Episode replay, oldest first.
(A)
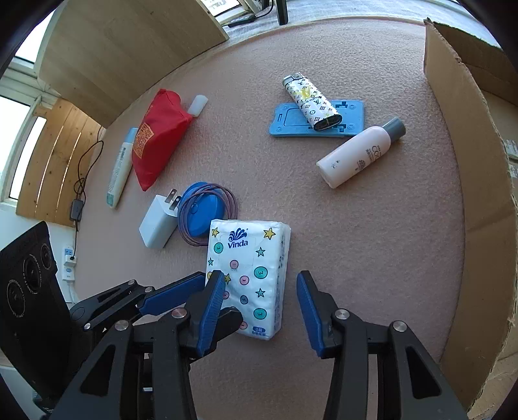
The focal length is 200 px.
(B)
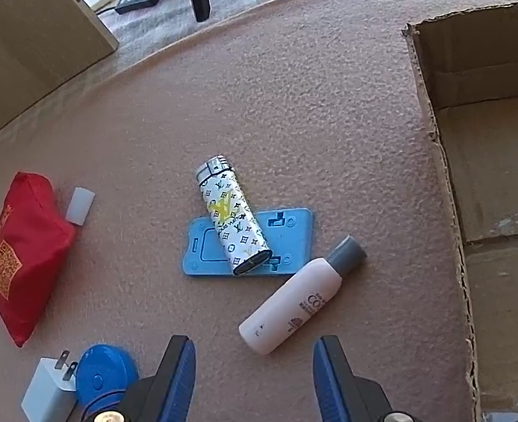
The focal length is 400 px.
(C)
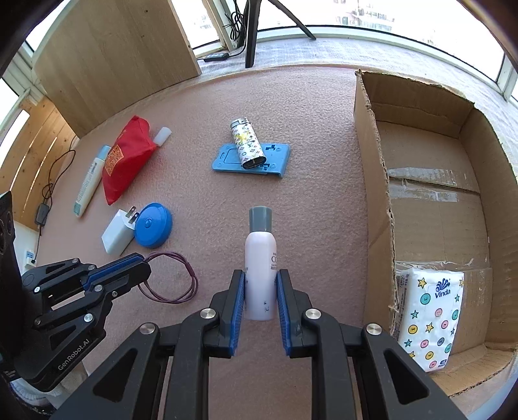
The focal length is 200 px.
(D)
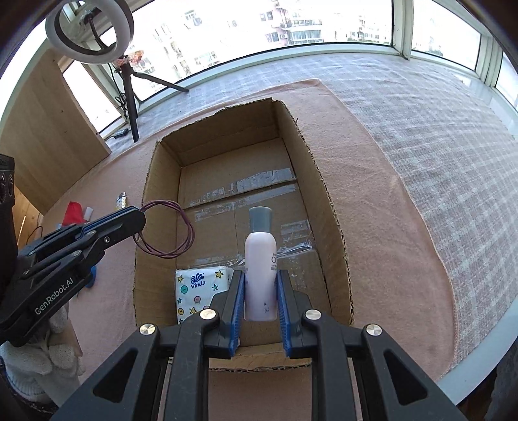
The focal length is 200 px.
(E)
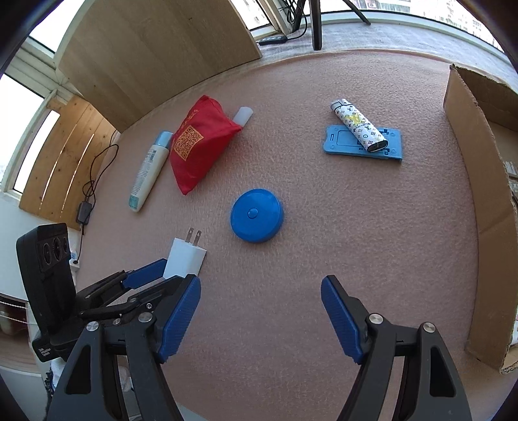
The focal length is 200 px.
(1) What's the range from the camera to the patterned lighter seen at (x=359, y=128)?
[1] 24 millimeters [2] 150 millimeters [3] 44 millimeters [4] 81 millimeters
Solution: [2] 150 millimeters
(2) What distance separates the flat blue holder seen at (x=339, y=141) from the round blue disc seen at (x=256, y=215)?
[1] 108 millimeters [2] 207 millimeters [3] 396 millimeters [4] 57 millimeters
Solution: [1] 108 millimeters
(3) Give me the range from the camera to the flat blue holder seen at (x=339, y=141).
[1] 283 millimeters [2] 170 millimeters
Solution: [2] 170 millimeters
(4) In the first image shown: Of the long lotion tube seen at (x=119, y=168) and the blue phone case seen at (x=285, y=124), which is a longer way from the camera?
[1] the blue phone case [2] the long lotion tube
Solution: [2] the long lotion tube
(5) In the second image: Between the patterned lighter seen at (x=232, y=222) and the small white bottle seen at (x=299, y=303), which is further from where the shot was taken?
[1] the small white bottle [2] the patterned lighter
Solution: [2] the patterned lighter
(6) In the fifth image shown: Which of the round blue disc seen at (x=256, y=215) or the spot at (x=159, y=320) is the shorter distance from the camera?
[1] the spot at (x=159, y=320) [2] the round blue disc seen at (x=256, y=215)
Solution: [1] the spot at (x=159, y=320)
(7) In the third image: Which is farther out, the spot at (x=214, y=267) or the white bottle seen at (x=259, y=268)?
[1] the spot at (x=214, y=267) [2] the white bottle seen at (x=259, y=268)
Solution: [1] the spot at (x=214, y=267)
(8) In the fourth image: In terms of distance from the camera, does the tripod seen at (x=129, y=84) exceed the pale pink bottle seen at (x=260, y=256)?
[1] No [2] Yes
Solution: [2] Yes
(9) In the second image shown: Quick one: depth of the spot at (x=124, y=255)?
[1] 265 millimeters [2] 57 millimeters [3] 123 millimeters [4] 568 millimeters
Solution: [1] 265 millimeters
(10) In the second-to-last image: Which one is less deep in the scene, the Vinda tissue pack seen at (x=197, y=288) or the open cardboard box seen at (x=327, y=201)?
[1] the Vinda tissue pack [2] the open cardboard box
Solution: [2] the open cardboard box
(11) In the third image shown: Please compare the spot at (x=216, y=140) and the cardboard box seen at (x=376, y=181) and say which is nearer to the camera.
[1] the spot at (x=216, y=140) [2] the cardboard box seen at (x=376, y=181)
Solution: [2] the cardboard box seen at (x=376, y=181)
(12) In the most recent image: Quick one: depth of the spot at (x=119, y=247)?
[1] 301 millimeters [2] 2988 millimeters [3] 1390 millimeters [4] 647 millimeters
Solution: [1] 301 millimeters
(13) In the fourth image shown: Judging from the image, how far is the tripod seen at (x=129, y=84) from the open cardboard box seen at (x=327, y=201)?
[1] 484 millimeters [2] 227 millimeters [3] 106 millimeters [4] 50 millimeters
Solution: [1] 484 millimeters
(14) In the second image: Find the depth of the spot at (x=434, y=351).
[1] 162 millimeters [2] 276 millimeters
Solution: [1] 162 millimeters
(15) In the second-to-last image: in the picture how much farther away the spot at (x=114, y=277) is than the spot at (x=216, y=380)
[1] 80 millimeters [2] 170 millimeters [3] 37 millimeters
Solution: [1] 80 millimeters
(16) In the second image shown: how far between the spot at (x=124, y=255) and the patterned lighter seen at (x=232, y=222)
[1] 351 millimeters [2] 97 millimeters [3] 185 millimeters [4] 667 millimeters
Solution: [2] 97 millimeters
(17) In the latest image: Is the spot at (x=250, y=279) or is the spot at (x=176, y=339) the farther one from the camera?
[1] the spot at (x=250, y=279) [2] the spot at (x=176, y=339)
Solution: [1] the spot at (x=250, y=279)
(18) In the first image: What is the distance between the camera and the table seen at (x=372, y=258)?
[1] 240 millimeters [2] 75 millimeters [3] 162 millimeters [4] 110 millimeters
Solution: [4] 110 millimeters
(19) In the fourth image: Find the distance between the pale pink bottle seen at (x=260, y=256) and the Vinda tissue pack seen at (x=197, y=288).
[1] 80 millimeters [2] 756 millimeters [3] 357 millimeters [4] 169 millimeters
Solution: [1] 80 millimeters
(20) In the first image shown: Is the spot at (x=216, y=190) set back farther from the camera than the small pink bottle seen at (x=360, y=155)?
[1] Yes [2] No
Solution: [1] Yes
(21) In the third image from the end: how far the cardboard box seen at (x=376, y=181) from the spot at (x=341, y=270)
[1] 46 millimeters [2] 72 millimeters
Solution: [2] 72 millimeters
